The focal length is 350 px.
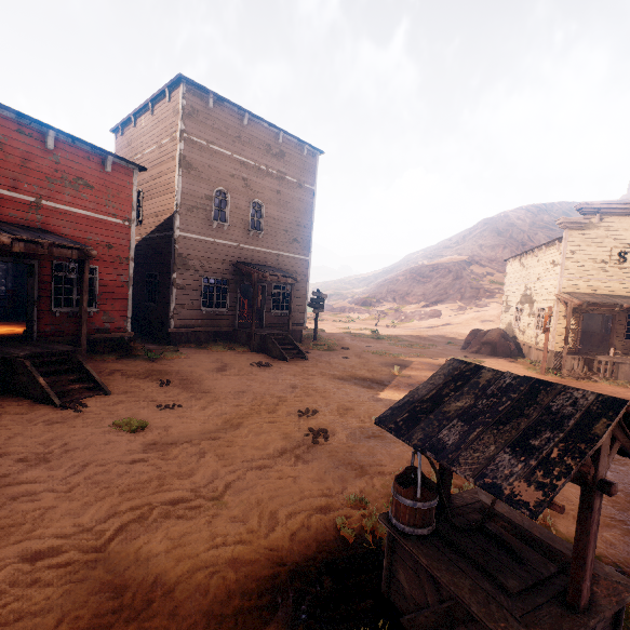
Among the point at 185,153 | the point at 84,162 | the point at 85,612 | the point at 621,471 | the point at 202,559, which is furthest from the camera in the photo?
the point at 185,153

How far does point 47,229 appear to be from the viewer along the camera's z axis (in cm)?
1043

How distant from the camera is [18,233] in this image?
8.14m

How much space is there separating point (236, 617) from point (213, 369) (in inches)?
364

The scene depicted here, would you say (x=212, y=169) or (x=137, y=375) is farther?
(x=212, y=169)

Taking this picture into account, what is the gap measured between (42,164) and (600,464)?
13.7 m

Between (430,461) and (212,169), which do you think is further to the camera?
(212,169)

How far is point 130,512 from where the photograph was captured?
13.9 ft

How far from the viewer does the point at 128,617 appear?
2.99m

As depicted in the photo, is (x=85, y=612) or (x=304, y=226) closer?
(x=85, y=612)

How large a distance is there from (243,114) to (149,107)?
4.41 m

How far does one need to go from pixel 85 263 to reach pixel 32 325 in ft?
8.55

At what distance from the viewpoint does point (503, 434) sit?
2.42 m

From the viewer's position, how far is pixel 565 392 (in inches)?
99.1

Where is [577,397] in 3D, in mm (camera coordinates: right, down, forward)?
(1890, 591, 2438)

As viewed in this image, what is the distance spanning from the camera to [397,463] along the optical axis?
6035 mm

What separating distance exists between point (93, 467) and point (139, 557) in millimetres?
2255

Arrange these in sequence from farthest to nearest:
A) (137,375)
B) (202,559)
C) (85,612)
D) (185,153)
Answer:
(185,153) → (137,375) → (202,559) → (85,612)

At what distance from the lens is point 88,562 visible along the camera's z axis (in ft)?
11.5

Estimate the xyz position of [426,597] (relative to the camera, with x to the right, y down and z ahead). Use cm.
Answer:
(95, 241, 290)

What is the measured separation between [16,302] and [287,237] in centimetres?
1287

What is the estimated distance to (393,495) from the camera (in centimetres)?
318

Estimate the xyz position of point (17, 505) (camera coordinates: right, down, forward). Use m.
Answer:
(-3.62, 2.32, 4.27)
